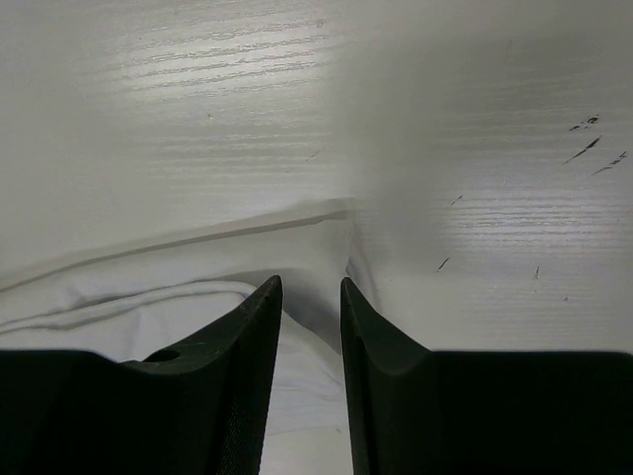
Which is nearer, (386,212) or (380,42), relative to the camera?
(380,42)

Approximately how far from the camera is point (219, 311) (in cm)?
20.9

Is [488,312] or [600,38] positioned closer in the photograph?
[600,38]

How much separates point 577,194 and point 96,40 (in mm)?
223

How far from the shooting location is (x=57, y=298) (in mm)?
230

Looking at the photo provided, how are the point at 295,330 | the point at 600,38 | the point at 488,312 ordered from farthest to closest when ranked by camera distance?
the point at 488,312 > the point at 295,330 > the point at 600,38

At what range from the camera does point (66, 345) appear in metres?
0.232

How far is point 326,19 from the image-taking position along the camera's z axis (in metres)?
0.151

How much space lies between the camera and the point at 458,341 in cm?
22.5

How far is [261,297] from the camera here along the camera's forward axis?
0.120 metres

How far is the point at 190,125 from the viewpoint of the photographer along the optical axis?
7.12 inches

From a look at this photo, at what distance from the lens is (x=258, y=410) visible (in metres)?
0.098

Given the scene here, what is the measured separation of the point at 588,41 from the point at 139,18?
17.8 centimetres

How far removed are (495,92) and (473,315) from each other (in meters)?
0.118

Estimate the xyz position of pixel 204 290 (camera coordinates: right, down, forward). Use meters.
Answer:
(-0.065, 0.030, 0.208)

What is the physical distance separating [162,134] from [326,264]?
10.1 centimetres

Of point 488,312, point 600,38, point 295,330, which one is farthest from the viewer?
point 488,312

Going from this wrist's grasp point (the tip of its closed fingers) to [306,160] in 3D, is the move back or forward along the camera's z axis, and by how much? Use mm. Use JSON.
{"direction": "forward", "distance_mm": 33}

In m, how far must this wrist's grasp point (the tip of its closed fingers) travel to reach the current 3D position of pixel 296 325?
0.049

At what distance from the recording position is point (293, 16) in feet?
0.500

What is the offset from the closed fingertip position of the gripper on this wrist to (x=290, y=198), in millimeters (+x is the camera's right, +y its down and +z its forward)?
(-12, -37, 44)

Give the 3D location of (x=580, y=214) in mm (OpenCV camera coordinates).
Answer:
(118, -9, 178)

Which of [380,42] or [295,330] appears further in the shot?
[295,330]

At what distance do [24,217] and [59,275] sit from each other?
39 millimetres

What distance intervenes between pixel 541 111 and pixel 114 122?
19.2cm

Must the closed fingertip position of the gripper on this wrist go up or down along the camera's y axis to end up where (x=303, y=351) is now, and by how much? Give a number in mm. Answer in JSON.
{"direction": "down", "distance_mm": 38}

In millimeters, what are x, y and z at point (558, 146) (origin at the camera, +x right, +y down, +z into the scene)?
(100, -37, 164)
